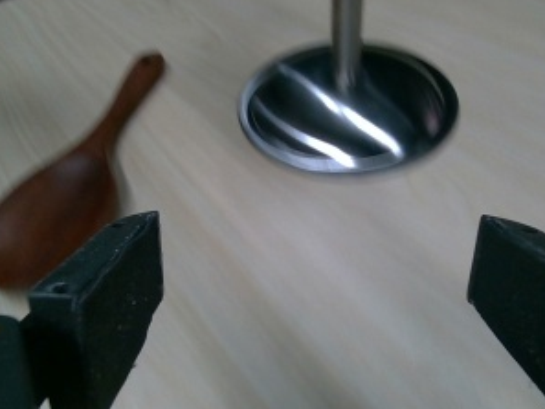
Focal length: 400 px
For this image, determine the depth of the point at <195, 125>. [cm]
I'd estimate 27.4cm.
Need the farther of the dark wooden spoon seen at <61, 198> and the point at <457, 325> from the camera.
The dark wooden spoon seen at <61, 198> sits farther back.
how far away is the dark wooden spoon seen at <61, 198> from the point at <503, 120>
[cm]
That's roughly 27.3cm.
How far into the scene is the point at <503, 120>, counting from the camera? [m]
It's 0.249m away.
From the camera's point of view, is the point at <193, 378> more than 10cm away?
Yep.
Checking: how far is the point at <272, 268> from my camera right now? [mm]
I'd estimate 199mm.
